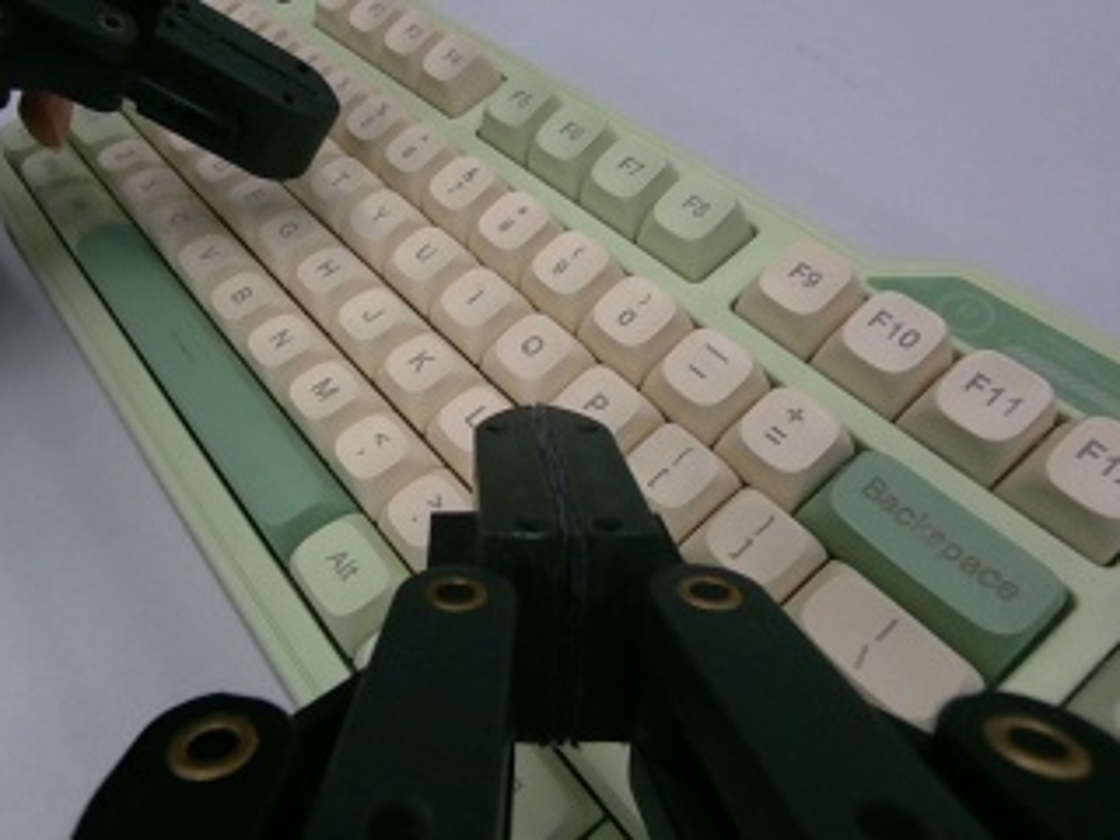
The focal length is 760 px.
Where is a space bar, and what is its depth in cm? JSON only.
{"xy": [292, 495], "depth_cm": 15.0}
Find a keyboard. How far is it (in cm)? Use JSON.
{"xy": [908, 449], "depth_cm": 13.2}
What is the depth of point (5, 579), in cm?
18.2
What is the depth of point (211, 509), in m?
0.157
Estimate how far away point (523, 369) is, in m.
0.154
